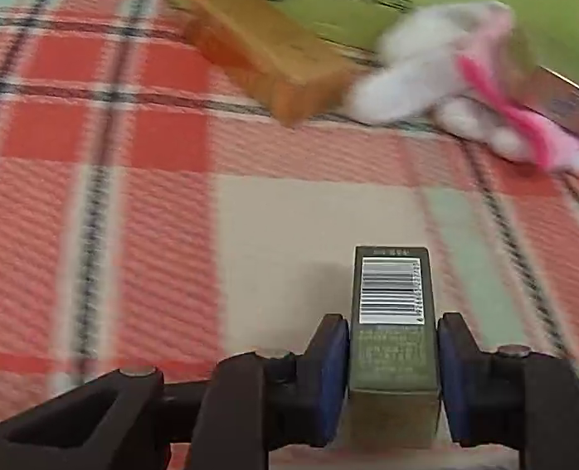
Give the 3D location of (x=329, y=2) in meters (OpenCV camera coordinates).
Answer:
(0.018, -0.115, 0.292)

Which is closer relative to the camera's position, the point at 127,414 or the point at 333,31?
the point at 127,414

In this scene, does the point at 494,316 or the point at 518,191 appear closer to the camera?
the point at 494,316

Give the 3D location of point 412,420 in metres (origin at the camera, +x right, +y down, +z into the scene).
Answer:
(0.027, 0.044, 0.137)

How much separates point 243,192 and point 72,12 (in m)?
0.14

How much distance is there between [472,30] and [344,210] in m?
0.12

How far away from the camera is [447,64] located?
0.26m

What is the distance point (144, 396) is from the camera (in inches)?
3.72

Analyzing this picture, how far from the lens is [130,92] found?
0.25 meters

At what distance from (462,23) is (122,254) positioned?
19.4cm

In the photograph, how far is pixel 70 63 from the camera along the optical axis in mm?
251

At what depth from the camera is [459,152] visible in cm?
26.6

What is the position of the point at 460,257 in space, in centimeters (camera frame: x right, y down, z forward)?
(6.3, 0.9, 22.1)

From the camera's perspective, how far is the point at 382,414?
0.14m

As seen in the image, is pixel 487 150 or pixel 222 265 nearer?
pixel 222 265

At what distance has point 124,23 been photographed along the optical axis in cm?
28.0

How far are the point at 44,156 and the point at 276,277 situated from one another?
9.7 cm

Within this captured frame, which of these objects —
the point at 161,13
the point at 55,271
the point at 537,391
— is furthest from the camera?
the point at 161,13

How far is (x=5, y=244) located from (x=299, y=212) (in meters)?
0.10

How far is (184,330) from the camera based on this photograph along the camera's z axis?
179 millimetres

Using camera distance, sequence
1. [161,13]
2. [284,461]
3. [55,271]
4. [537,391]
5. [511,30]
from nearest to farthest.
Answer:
[537,391]
[284,461]
[55,271]
[511,30]
[161,13]

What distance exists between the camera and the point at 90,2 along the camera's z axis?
286 mm

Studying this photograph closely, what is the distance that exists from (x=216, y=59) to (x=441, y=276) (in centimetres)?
14.0
